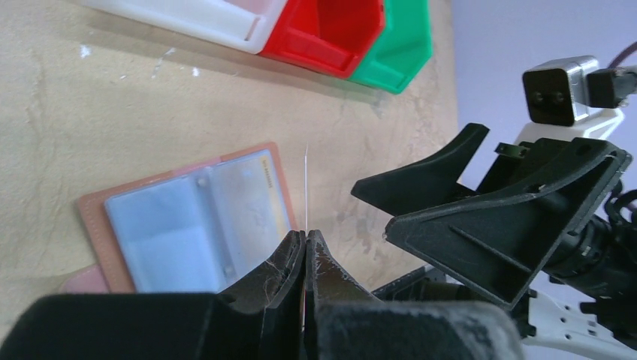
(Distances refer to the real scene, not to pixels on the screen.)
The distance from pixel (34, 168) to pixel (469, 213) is 0.237 metres.
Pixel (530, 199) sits 0.166 metres from the camera.
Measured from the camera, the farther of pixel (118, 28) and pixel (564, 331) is pixel (564, 331).
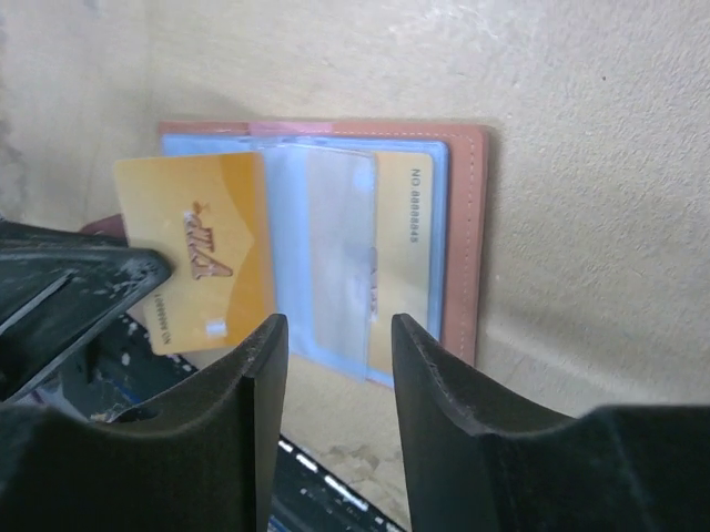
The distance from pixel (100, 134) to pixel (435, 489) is 0.265 metres.
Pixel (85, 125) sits 0.270 metres from the camera.
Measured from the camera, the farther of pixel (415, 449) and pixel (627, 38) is pixel (627, 38).
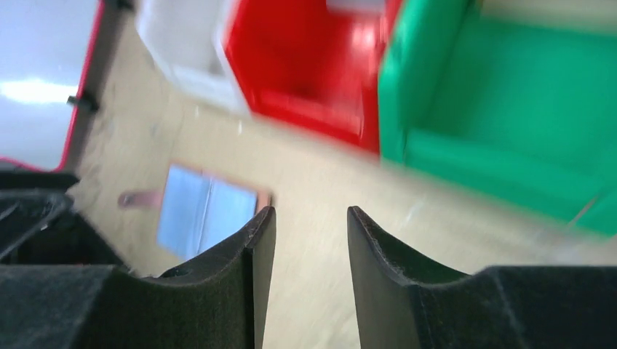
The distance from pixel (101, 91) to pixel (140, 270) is 0.276 metres.
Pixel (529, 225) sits 0.185 metres from the camera.
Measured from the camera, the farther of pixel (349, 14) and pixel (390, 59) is pixel (349, 14).
